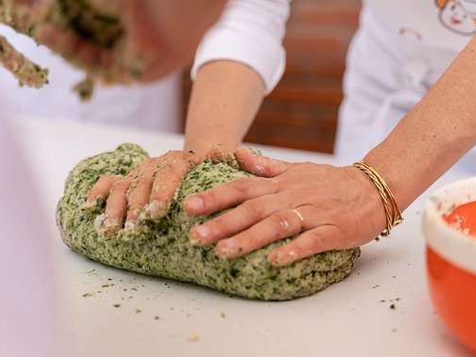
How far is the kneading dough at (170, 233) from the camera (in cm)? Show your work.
Endpoints: (63, 189), (359, 257)
Physical span ~ 39.9 cm
Apparent span = sqrt((359 - 63)**2 + (257 - 189)**2) = 304 px
Focal length ~ 730 px
Distance from the camera = focal length * physical span / apparent span = 730 * 39.9 / 304 = 95.8 cm
